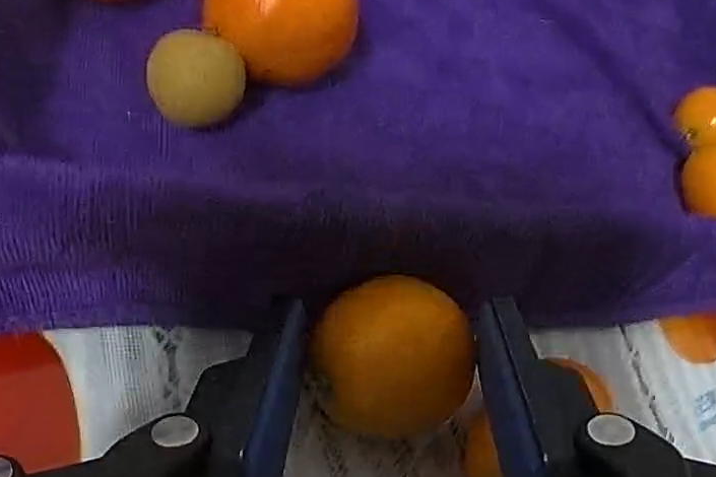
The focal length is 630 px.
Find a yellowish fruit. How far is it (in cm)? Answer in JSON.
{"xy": [196, 77], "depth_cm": 14.3}
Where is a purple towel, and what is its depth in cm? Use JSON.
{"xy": [452, 80], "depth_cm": 20.6}
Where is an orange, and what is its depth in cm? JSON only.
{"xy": [389, 352], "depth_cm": 10.8}
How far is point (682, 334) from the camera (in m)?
0.176
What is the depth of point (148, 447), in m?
0.072
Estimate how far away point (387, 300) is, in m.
0.113
